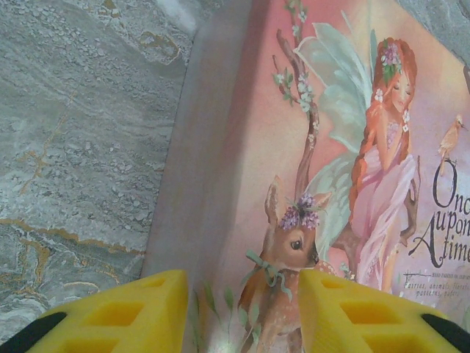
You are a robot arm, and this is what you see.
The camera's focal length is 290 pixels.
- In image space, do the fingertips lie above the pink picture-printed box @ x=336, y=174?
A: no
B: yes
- A
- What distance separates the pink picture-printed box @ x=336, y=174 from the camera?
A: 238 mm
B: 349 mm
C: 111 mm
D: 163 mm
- C
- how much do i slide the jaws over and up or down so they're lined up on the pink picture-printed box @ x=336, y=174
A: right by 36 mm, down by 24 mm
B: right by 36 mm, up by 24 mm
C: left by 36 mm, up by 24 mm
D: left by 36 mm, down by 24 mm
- B
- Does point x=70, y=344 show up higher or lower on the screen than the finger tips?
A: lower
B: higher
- A
